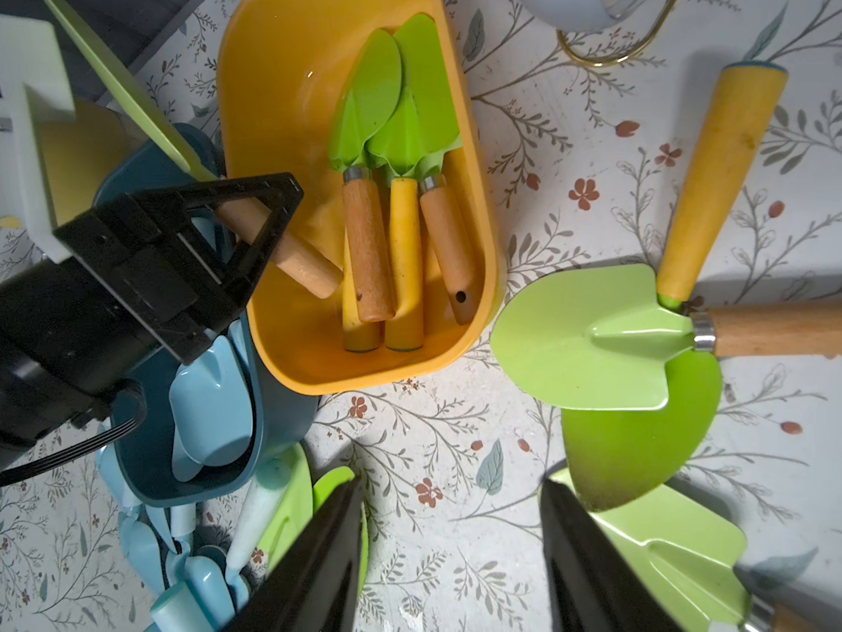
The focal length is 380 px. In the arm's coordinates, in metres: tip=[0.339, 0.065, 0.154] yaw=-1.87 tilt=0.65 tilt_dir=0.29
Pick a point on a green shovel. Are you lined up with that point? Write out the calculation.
Green shovel: at (298, 264)
Where the gripper would land if it went straight down: (549, 398)
Error right in the image ≈ -0.138 m
Error up in the image ≈ 0.072 m
Image right, in the arm's axes = (cos(yaw), sin(yaw)) = (cos(-1.87), sin(-1.87)) = (-0.295, -0.956)
Image up, in the arm's axes = (-sin(yaw), cos(yaw)) = (0.956, -0.295)
Move = error right * image right + error up * image up = -0.138 * (-0.295, -0.956) + 0.072 * (0.956, -0.295) = (0.110, 0.111) m
New position = tip + move = (0.339, 0.065) + (0.110, 0.111) = (0.449, 0.176) m
Length of the move = sqrt(0.110^2 + 0.111^2) = 0.156 m
Lined up (within 0.02 m)? 0.156 >= 0.02, so no
